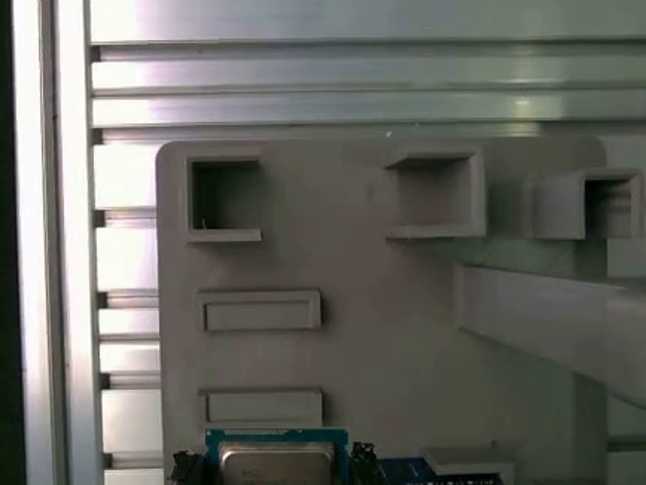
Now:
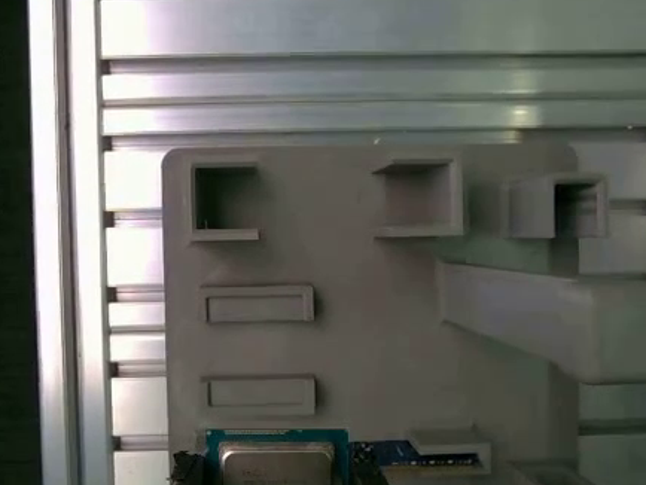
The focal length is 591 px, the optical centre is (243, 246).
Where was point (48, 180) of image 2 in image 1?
[33, 176]
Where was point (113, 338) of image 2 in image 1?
[104, 347]
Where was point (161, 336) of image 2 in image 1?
[155, 345]
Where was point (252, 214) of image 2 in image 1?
[254, 213]
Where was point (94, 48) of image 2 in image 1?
[83, 33]
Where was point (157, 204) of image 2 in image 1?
[150, 202]
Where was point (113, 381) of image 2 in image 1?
[104, 394]
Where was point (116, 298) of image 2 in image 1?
[107, 304]
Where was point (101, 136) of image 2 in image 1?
[91, 128]
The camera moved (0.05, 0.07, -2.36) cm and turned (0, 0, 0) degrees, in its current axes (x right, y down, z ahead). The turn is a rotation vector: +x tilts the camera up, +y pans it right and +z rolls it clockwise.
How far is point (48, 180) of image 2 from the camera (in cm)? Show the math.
Same point in image 1: (33, 176)
Lens distortion: small
Without the rotation = (33, 176) rotated by (0, 0, 0) degrees = (33, 176)
Parallax in x = 33 - 48 = -15 px
Pixels from centre = 33 - 243 = -210 px
Depth = (focal length * move right - pixels from centre * move ahead) / parallax = (591 * 0.05 - (-210) * (-2.36)) / (-15) = (29.55 - 495.6) / (-15) = -466.05 / (-15) = 31.1 cm
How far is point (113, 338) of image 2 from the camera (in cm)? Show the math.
Same point in image 1: (104, 347)
Lens distortion: small
Without the rotation = (104, 347) rotated by (0, 0, 0) degrees = (104, 347)
Parallax in x = 104 - 113 = -9 px, too small to triangulate
Depth: about 31.2 cm
